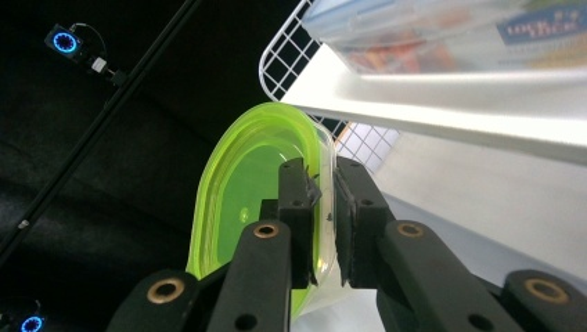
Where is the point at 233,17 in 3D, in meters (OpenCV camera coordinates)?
(-0.226, -0.562, 1.135)

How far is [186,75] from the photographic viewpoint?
1120 millimetres

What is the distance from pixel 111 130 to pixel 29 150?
23.8cm

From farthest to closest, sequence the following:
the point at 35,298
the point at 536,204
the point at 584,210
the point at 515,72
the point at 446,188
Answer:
1. the point at 35,298
2. the point at 446,188
3. the point at 536,204
4. the point at 584,210
5. the point at 515,72

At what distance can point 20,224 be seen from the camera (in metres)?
0.97

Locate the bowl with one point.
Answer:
(256, 208)

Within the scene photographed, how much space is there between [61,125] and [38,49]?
0.23m

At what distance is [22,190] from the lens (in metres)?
0.96

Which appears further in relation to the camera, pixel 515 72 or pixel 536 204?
pixel 536 204

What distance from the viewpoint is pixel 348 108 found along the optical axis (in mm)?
246

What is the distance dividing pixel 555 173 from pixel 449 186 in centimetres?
9.8

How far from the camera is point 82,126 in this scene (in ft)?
3.28

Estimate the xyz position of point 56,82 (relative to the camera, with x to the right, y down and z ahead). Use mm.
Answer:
(-755, -266, 951)

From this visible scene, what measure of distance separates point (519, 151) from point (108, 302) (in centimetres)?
142.3

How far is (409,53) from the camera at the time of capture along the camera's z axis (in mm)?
179

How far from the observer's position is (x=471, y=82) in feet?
0.54

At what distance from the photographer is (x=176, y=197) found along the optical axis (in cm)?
120.3

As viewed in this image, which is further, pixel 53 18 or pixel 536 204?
pixel 53 18
